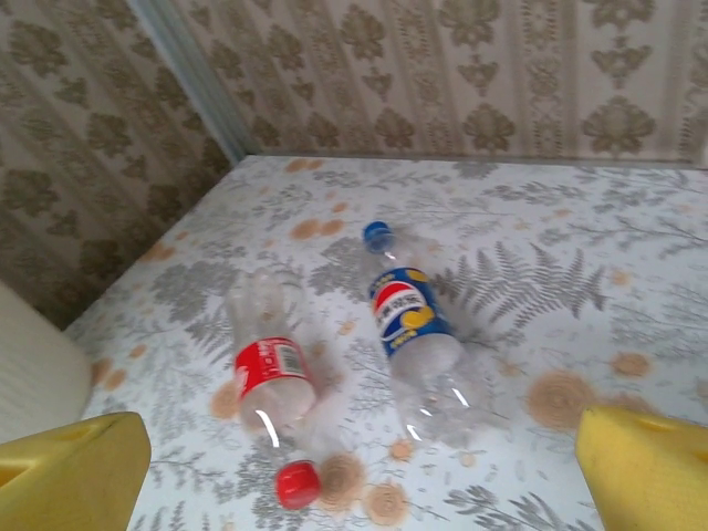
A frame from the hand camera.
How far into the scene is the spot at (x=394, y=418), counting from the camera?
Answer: Looks like 34.0 cm.
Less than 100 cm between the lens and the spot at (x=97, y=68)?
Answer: yes
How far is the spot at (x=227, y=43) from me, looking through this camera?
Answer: Around 67.3 cm.
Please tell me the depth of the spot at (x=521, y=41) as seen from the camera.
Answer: Approximately 43.8 cm.
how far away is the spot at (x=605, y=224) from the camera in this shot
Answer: Close to 39.7 cm.
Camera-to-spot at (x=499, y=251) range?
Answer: About 42.0 cm.
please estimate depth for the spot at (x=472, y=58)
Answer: Around 47.9 cm.
